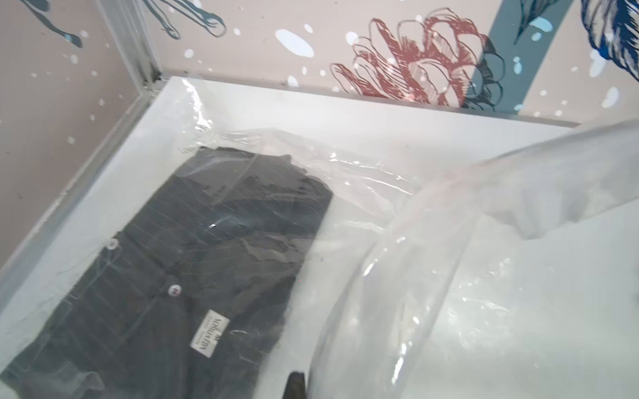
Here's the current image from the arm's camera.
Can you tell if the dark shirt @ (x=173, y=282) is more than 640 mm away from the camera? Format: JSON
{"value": false}
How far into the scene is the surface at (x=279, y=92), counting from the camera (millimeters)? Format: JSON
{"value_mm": 496}
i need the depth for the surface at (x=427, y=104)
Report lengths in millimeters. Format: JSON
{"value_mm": 526}
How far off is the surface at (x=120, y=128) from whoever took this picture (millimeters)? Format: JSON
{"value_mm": 482}
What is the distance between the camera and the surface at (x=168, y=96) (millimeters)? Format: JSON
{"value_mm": 481}
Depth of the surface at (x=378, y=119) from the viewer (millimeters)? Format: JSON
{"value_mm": 466}
